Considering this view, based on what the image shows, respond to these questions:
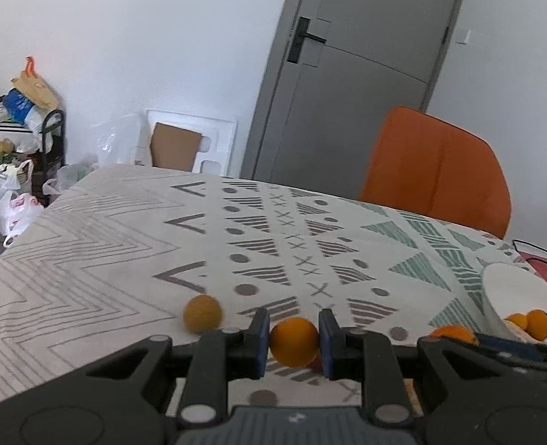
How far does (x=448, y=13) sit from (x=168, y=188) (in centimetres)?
179.4

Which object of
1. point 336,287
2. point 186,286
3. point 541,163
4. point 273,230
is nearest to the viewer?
point 186,286

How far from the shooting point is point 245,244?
321 mm

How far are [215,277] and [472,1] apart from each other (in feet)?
6.112

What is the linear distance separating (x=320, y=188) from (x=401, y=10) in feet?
3.494

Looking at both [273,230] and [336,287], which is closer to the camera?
[336,287]

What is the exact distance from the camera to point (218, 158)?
1.622 meters

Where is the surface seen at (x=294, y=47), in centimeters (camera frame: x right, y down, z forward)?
(8.6, -82.4, 141.3)

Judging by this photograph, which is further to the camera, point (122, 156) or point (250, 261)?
point (122, 156)

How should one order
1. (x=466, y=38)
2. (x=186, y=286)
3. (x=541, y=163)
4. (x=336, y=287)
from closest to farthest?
(x=186, y=286), (x=336, y=287), (x=541, y=163), (x=466, y=38)

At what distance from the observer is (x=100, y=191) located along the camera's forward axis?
349mm

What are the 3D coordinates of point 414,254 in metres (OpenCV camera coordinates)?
(0.171, 0.038, 0.379)

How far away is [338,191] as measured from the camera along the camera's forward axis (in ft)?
5.830

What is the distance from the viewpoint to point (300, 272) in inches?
11.66

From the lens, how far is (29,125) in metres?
1.186

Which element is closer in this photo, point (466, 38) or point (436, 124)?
point (436, 124)

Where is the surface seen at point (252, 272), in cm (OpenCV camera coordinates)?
(-1.8, 4.3, 28.2)

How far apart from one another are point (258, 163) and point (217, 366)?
5.355ft

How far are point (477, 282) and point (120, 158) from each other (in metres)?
1.442

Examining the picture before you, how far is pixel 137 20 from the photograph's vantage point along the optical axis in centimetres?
126.3

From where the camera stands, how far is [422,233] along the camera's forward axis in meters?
0.442

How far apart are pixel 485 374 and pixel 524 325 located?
0.290 m

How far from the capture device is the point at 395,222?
0.459 meters
